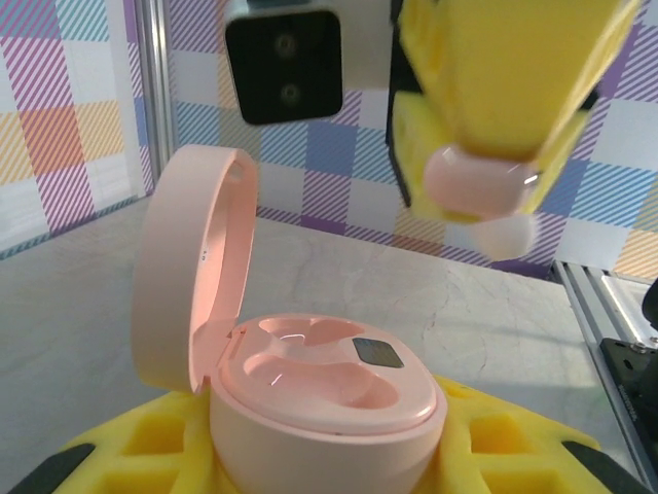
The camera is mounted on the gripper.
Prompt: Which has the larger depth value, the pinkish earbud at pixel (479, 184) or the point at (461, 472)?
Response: pinkish earbud at pixel (479, 184)

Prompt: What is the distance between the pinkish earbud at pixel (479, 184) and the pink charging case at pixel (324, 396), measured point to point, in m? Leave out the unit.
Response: 0.050

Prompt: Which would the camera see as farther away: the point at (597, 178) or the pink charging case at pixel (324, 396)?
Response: point at (597, 178)

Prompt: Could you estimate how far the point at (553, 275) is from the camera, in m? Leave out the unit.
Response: 0.637

